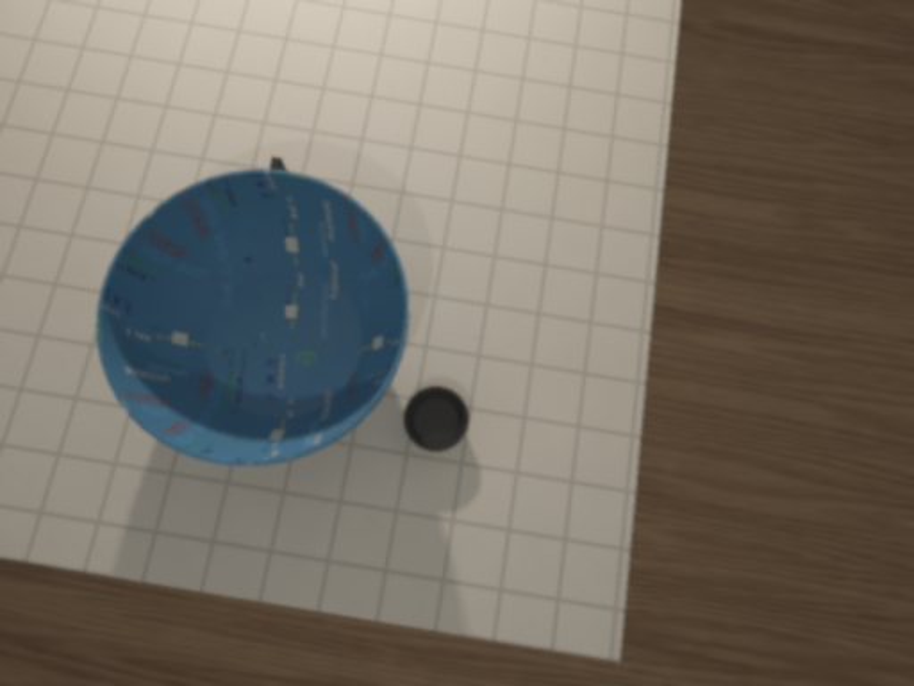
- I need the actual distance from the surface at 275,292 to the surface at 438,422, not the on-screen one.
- 167mm
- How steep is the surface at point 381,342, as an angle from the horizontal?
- 54°
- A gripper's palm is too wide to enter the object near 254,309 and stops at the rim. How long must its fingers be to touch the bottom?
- 88mm
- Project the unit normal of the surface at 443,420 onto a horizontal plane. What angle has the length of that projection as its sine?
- 0°
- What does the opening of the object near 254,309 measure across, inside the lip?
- 197mm
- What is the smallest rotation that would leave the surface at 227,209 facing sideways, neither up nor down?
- 16°
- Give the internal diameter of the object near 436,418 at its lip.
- 46mm
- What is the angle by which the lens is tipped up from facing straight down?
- 14°
